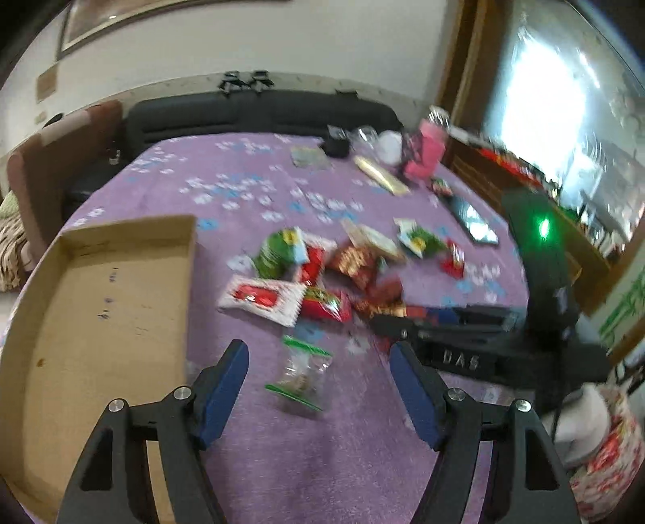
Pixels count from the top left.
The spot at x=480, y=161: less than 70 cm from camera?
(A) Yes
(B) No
B
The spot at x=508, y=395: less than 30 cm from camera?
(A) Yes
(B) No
A
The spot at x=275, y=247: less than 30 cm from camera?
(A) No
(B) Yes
B
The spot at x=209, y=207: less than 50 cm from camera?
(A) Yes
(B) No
A
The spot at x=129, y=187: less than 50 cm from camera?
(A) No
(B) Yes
B
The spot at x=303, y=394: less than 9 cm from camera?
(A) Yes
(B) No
B
